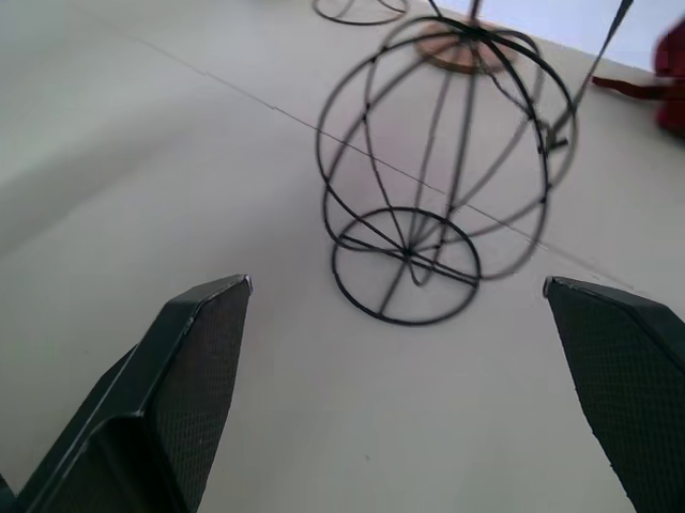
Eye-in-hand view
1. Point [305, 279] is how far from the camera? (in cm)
About 30.7 cm
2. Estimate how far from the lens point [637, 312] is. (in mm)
About 72 mm
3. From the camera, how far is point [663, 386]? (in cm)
About 6.4 cm
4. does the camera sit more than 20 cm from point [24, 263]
Yes
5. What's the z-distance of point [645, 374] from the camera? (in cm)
About 6.8 cm
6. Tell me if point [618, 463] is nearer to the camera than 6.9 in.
Yes
